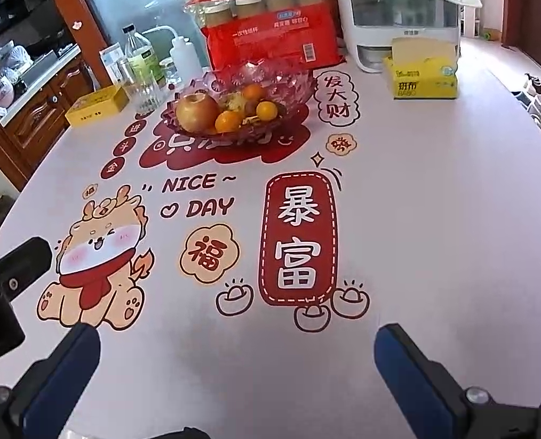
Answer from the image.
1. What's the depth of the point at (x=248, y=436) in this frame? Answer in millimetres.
264 millimetres.
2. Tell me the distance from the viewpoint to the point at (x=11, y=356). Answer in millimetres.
352 millimetres.
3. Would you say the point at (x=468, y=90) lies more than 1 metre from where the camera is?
No.
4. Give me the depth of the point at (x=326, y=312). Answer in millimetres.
336 millimetres.
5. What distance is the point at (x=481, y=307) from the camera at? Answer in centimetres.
29.8 centimetres.
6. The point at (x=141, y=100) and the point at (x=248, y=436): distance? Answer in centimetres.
71.7 centimetres.
